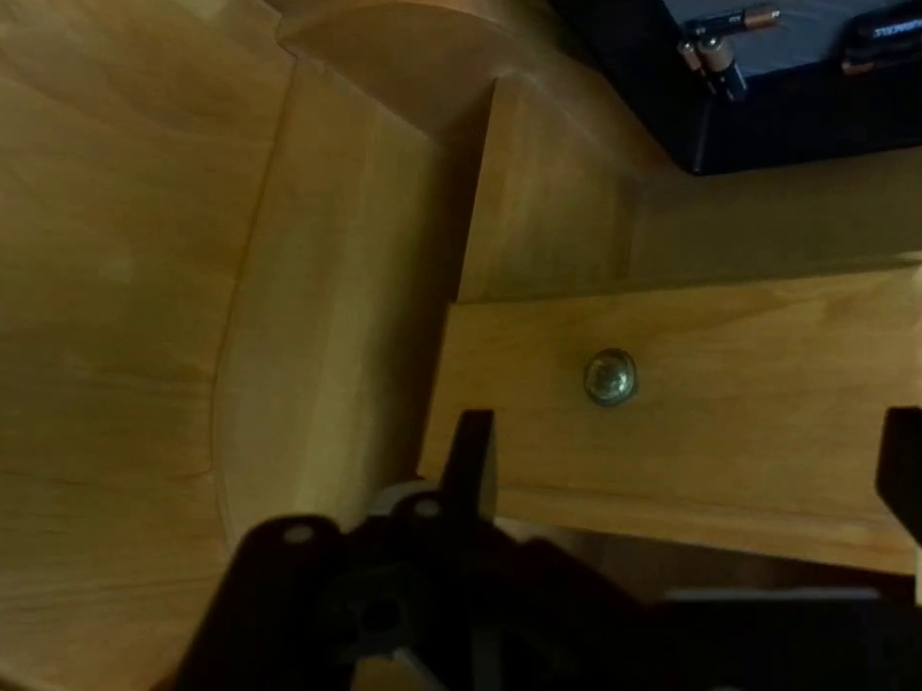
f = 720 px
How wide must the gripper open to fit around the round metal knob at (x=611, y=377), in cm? Approximately 1.9 cm.
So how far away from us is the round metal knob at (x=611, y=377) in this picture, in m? It's about 0.257 m away.
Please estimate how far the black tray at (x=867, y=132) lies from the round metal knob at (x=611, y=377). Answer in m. Estimated: 0.197 m.
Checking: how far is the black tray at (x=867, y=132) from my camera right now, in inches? It's roughly 13.8 in from the lens.
